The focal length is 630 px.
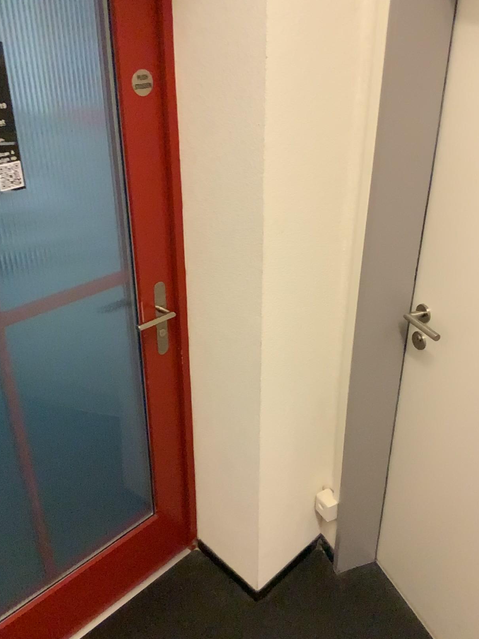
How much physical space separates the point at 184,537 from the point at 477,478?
1.06 meters

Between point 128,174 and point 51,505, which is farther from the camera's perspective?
point 51,505

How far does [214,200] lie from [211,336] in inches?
15.8

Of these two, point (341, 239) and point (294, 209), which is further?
point (341, 239)

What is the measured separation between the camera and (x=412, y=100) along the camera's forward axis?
1.43 meters

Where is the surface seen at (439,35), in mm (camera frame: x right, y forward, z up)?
(447, 1382, 635)

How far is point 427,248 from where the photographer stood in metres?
1.62

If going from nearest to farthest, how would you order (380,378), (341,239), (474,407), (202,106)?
(202,106)
(474,407)
(341,239)
(380,378)

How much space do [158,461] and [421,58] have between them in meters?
1.39

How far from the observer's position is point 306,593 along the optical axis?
2.09 meters

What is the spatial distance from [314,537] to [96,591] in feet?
2.44

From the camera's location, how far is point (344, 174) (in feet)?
5.28

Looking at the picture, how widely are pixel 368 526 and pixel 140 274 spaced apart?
1144 millimetres

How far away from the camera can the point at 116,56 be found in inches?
55.8

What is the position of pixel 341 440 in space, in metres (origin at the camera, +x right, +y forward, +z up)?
(0.31, 1.93, -0.37)

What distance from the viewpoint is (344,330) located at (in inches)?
71.5

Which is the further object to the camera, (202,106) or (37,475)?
(37,475)

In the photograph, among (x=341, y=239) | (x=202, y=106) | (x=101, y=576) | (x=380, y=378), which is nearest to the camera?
(x=202, y=106)

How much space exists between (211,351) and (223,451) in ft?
1.13

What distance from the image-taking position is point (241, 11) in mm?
1280

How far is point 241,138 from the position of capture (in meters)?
1.40

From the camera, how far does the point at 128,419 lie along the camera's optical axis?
1.88m

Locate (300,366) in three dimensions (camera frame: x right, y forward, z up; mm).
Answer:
(172, 1773, -132)
